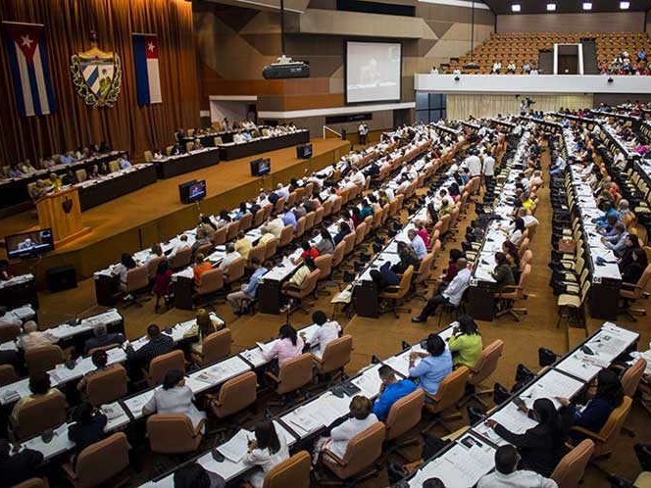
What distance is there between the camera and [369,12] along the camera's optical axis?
103ft

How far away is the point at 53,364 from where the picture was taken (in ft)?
24.9

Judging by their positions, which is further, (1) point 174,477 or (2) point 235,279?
(2) point 235,279

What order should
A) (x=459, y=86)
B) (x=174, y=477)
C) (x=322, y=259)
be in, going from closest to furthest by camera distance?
(x=174, y=477), (x=322, y=259), (x=459, y=86)

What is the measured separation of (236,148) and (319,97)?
29.3 feet

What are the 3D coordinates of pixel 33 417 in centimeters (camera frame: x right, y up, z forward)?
(-316, -188, 611)

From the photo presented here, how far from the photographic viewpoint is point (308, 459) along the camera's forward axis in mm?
4818

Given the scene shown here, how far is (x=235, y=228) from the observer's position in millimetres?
13566

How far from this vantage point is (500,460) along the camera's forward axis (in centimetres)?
427

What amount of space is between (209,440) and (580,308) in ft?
20.8

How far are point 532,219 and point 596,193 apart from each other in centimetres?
381

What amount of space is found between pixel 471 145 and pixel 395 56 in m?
10.2

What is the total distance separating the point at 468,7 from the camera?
3830 cm

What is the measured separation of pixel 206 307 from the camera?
10810mm

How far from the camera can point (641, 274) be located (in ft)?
29.4

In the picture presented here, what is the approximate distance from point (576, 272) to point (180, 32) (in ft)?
72.7

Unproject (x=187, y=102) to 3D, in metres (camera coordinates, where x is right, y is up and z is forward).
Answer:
(-6.71, 6.91, 27.31)

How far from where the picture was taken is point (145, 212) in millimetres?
15440

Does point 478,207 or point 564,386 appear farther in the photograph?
point 478,207

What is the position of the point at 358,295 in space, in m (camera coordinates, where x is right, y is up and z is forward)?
(0.58, -0.90, 9.75)

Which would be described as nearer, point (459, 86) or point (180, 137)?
point (180, 137)

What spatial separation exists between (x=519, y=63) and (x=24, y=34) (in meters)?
29.0

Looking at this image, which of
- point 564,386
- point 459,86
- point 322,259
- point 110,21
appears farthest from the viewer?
point 459,86
